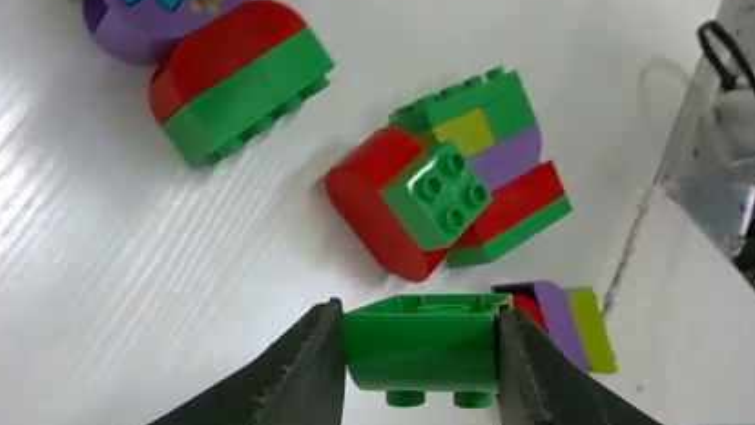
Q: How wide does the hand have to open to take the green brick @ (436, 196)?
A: 3.5 centimetres
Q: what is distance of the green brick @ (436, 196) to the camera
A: 27.7 centimetres
